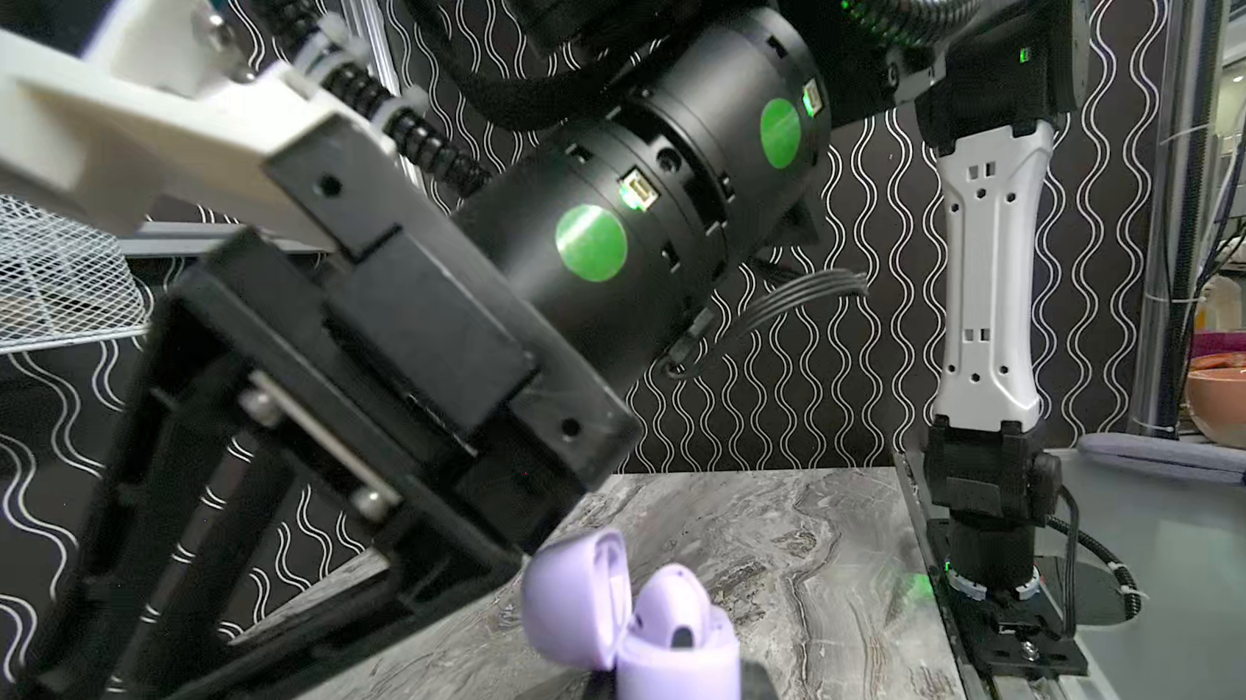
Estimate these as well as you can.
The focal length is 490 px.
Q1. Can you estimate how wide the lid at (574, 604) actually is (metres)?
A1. 0.019

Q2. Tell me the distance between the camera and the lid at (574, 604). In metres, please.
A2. 0.082

